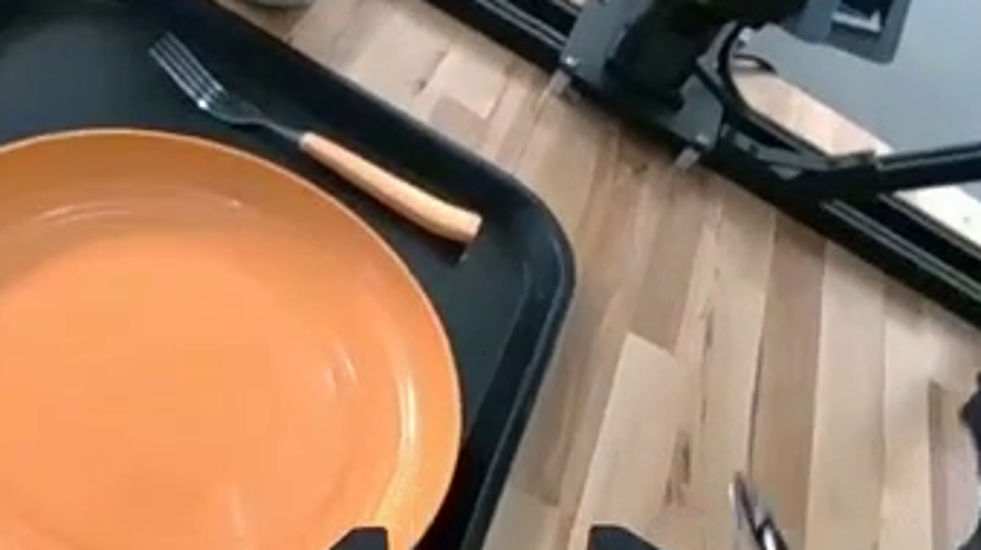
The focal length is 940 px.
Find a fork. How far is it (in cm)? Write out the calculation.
Location: (418, 204)
Edge pixels: (152, 52), (472, 239)
Apparent size = sqrt((472 - 152)^2 + (239 - 52)^2) = 371 px
Physical size ≈ 21.1 cm
Depth = focal length * physical size / apparent size = 940 * 21.1 / 371 = 53.5 cm
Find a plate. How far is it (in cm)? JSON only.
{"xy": [154, 383], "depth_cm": 40.9}
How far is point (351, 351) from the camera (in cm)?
45.3
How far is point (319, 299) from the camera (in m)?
0.461
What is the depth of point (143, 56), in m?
0.529
